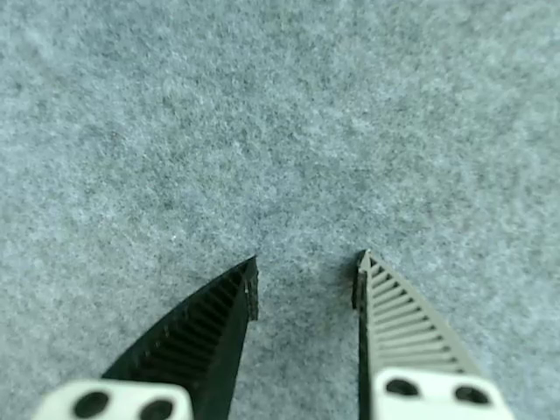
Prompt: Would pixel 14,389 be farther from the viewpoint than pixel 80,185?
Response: yep

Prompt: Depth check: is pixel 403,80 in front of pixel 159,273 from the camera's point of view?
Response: yep

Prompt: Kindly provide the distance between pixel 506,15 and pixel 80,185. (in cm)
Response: 17.1

